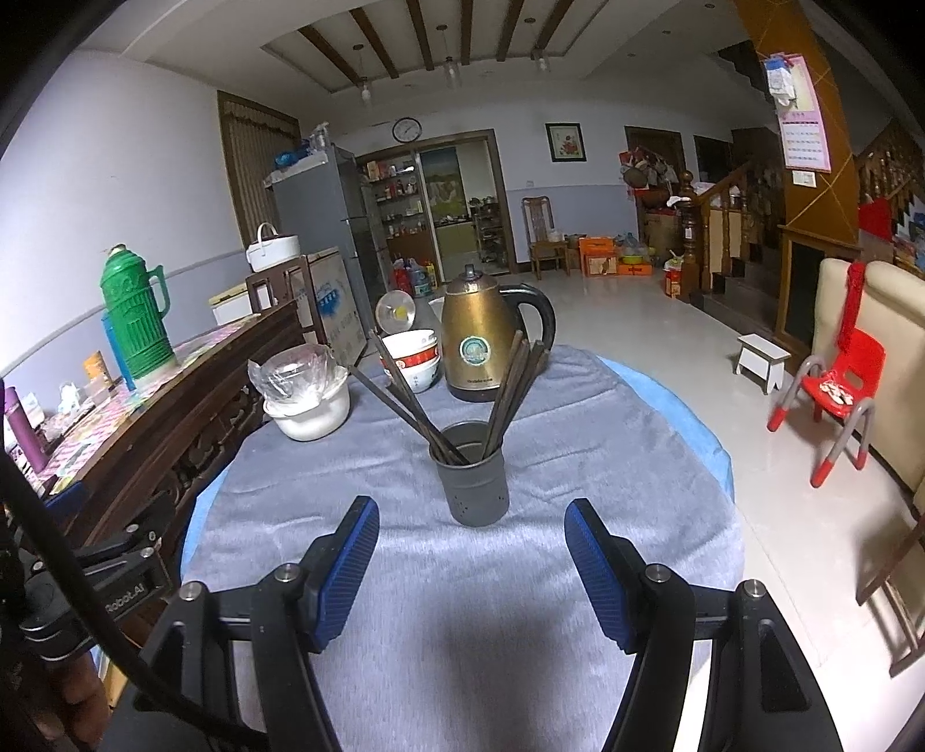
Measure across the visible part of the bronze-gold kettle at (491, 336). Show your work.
True size: about 21.9 cm
Edges: (468, 401), (510, 284)
Apparent size = sqrt((510 - 468)^2 + (401 - 284)^2) = 124 px
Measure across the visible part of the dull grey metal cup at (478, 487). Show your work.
True size: about 12.2 cm
Edges: (455, 424), (491, 523)
Apparent size = sqrt((491 - 455)^2 + (523 - 424)^2) = 105 px
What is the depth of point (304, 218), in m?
2.471
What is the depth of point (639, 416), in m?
0.511
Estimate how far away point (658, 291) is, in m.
3.039
